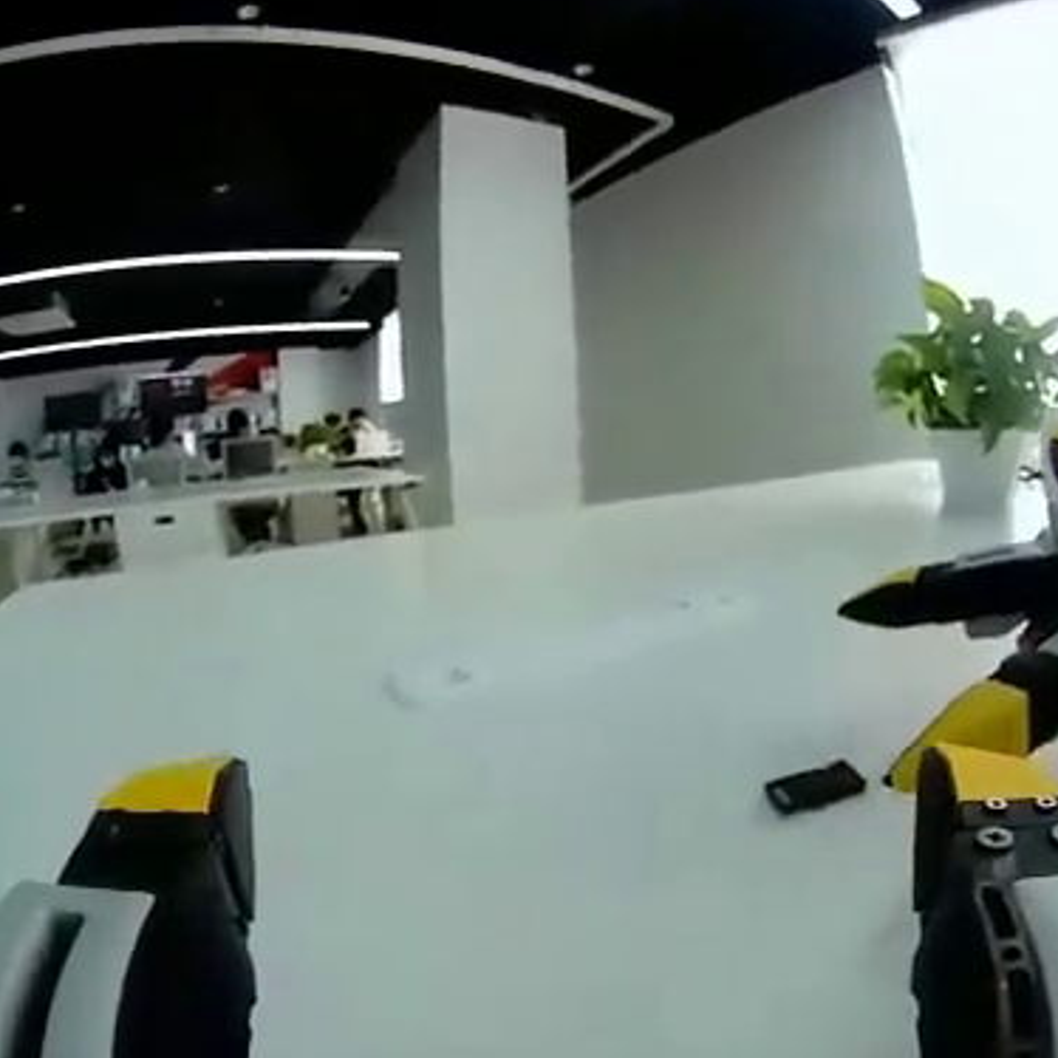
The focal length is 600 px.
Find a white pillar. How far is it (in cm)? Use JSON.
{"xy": [473, 210], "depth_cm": 269.1}
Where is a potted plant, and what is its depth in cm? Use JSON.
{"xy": [977, 380], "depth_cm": 71.3}
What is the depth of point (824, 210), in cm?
231.3
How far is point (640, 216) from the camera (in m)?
3.315
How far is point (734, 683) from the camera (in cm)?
31.2
